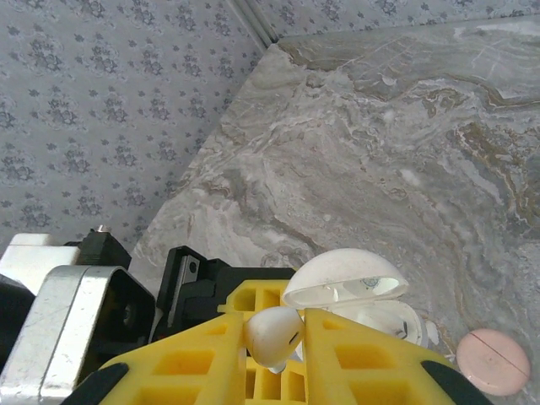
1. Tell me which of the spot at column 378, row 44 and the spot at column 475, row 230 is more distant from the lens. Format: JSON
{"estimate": "spot at column 378, row 44"}
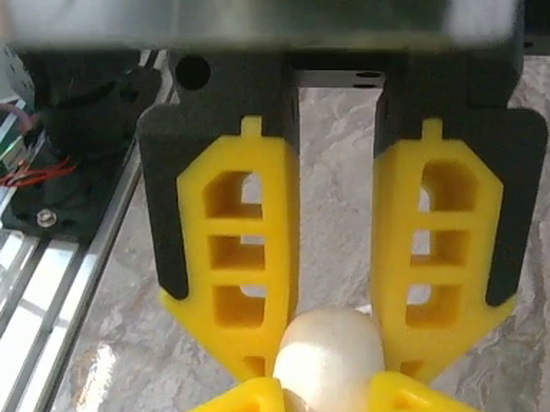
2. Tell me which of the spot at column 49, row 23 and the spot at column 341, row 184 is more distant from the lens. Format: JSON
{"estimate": "spot at column 341, row 184"}
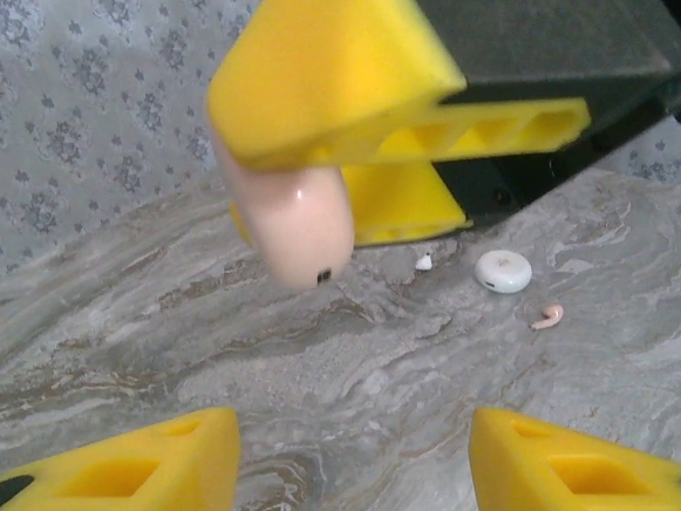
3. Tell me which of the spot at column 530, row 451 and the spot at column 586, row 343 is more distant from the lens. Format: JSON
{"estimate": "spot at column 586, row 343"}
